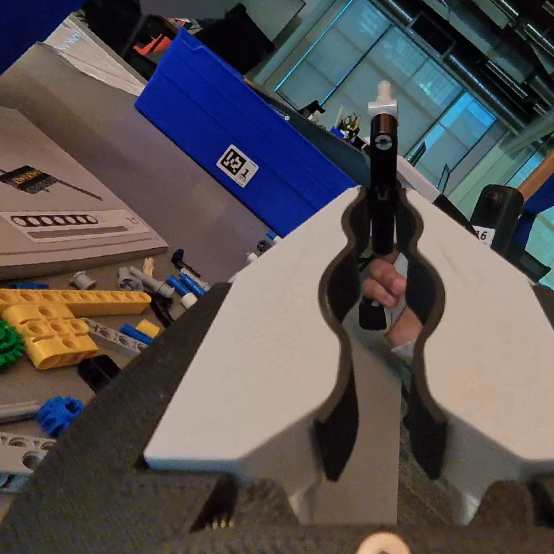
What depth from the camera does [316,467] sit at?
0.07 meters

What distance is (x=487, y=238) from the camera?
43.1cm

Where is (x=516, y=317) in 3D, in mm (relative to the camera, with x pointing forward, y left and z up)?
(80, -44, -8)

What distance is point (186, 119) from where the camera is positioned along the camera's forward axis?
559 mm

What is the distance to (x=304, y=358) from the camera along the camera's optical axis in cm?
8.1

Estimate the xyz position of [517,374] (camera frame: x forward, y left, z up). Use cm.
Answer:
(7.1, -3.8, -1.6)

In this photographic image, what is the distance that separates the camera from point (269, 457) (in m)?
0.07

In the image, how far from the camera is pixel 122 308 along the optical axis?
9.35 inches

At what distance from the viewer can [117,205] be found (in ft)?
1.05

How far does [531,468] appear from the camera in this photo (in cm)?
5.9

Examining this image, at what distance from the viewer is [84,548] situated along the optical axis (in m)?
0.06

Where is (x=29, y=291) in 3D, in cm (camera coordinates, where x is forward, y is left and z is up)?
(20.3, 8.6, -0.4)
